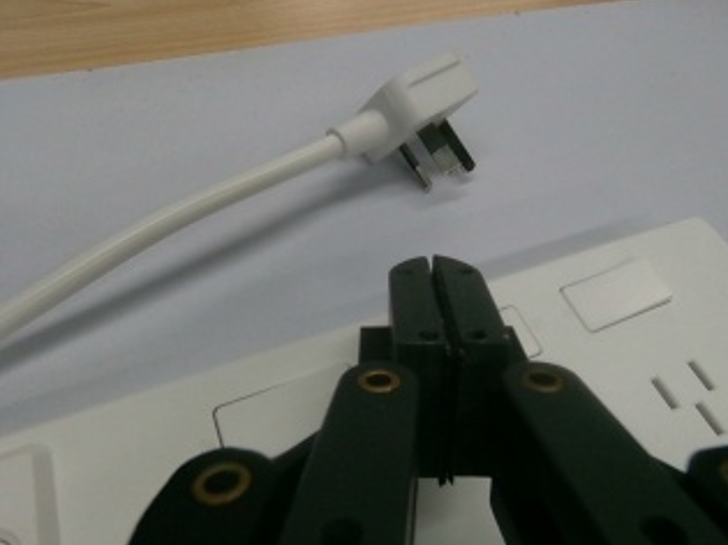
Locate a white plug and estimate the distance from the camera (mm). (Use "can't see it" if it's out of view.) (x=421, y=114), 152 millimetres
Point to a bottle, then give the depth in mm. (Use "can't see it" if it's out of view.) can't see it
